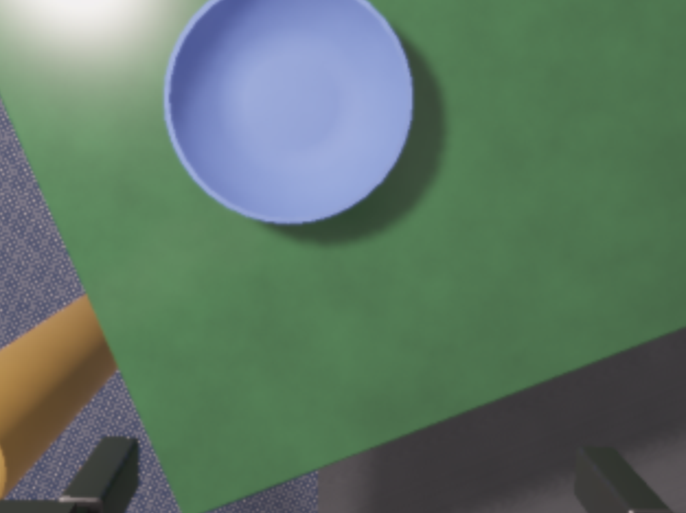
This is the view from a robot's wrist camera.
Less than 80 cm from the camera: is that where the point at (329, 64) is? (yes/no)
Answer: Yes
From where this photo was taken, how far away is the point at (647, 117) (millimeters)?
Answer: I'd say 421 mm.
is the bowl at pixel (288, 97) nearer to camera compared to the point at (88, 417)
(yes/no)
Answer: Yes
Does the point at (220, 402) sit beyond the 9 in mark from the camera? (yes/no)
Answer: Yes
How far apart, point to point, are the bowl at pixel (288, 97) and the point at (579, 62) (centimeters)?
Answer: Straight line: 19.4 cm.
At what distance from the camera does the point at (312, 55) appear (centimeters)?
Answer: I'd say 40.1 cm.
